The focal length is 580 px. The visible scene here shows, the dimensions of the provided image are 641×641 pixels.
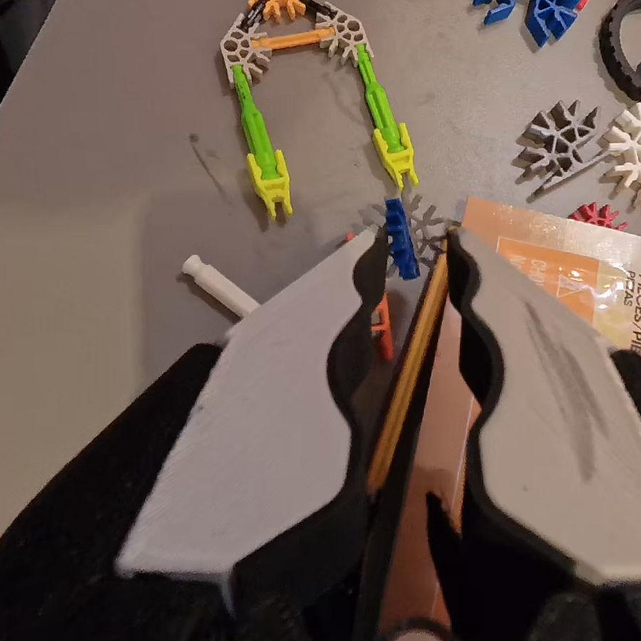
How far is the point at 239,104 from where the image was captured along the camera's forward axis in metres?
0.18

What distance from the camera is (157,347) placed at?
6.52 inches

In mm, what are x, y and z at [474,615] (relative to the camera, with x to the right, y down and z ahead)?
(40, 74, 144)

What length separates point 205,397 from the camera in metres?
0.09

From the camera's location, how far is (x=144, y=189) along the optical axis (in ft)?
0.56

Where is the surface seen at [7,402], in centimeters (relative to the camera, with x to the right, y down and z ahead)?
(-7.6, 2.0, 16.2)

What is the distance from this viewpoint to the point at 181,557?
0.07m

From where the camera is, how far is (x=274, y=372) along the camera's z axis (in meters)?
0.09

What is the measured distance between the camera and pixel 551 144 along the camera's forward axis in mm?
175

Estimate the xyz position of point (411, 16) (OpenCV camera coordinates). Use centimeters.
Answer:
(3.1, -10.0, 18.3)

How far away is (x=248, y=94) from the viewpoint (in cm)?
17.1

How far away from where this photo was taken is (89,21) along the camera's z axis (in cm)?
17.7
